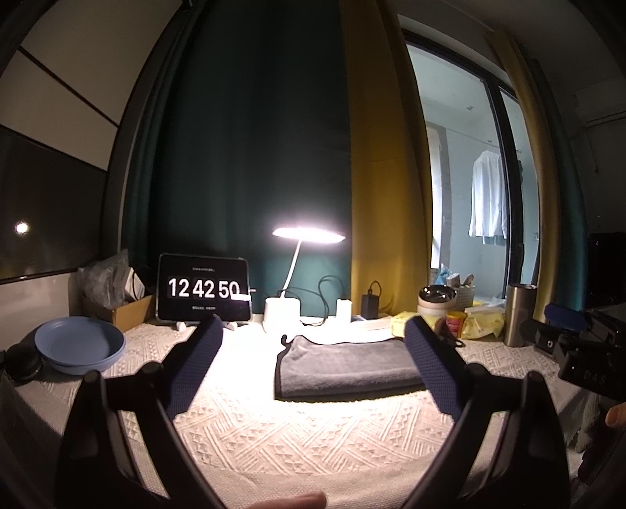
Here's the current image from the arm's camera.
shallower of the spot at (394, 287) and the spot at (125, 302): spot at (125, 302)
camera distance the spot at (217, 225) minus the spot at (302, 352) (millimeters): 194
farther of the spot at (265, 403) and the spot at (164, 181): spot at (164, 181)
